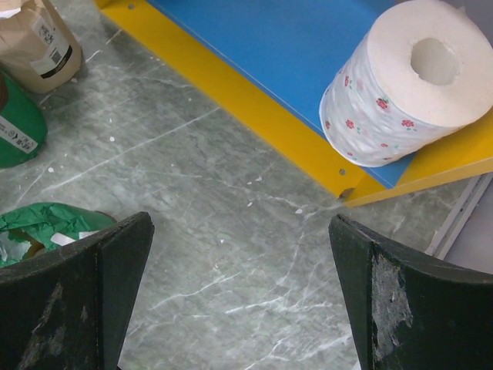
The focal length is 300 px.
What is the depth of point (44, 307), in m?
0.07
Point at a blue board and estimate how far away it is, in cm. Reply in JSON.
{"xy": [290, 45], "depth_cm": 34.5}
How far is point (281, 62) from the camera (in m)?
0.34
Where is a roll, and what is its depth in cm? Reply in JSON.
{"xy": [414, 82], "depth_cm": 22.2}
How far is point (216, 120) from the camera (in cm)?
47.2
